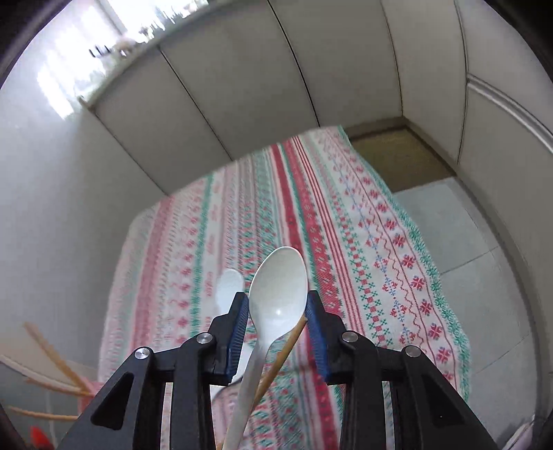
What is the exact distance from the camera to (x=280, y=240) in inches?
11.25

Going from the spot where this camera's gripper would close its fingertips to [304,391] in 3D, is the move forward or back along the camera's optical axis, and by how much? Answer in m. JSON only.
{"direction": "forward", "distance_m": 0.044}

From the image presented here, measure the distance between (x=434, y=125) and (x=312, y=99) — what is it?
1.568ft

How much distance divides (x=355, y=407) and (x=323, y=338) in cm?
3.5

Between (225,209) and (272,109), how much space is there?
1.836 ft

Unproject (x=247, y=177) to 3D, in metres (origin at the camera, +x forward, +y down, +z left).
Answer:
(0.394, -0.127, 0.058)

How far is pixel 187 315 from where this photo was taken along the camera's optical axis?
27.8cm

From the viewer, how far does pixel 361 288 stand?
0.213m

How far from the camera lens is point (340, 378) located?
0.063 m

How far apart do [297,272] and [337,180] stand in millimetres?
223

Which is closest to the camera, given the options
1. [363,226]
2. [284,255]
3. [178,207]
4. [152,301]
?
[284,255]

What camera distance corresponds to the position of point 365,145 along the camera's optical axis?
79.6 cm

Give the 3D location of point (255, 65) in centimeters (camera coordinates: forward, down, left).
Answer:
(54.2, -61.2, 7.6)

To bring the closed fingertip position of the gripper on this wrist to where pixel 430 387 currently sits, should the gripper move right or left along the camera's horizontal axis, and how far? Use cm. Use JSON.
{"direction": "right", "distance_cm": 5.0}

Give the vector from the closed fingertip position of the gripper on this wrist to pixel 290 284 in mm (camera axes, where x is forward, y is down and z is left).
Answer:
(-4, -12, -6)

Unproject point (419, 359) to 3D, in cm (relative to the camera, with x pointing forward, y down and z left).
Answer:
(5.6, 4.2, -5.2)

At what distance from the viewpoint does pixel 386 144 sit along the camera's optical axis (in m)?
0.758

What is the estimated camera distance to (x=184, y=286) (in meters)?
0.310

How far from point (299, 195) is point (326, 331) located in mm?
261

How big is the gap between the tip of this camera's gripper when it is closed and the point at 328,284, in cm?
11.5

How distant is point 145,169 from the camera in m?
0.820

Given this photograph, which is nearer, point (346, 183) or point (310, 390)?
point (310, 390)

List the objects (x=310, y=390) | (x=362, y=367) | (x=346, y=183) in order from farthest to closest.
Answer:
(x=346, y=183), (x=310, y=390), (x=362, y=367)

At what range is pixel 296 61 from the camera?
1.776ft

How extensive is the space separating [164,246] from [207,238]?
4.59 inches

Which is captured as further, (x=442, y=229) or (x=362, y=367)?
(x=442, y=229)

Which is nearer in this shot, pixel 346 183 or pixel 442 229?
pixel 346 183
